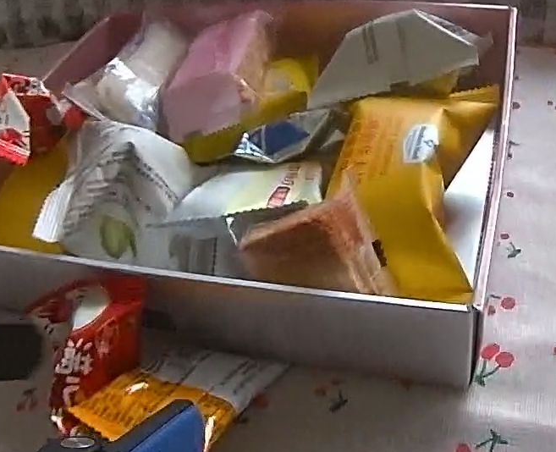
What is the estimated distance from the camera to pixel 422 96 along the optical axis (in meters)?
0.268

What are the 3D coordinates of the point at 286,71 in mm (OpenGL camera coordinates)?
(3, 80, -323)

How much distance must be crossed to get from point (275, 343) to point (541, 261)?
0.113m

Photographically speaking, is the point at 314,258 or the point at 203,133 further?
the point at 203,133

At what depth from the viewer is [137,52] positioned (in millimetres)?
312

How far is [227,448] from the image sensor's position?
0.210 meters

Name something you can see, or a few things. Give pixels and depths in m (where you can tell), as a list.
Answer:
- orange packet [157,399]
- shallow pink-white box [335,318]: 0.196 m
- red snack packet [94,339]: 0.207 m

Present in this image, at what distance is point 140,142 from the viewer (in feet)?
0.835

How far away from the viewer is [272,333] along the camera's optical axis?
214mm

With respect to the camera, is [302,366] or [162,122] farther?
[162,122]

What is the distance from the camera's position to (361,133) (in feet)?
0.805

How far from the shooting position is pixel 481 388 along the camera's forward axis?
205 millimetres

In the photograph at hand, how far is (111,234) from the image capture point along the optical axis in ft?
0.794

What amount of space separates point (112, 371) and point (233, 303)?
4.9 cm

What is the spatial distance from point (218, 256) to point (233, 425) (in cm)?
6.1

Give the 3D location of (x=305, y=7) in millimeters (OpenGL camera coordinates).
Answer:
(12, 122, -338)

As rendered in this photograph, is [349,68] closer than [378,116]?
No

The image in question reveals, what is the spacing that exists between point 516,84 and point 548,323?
161 mm
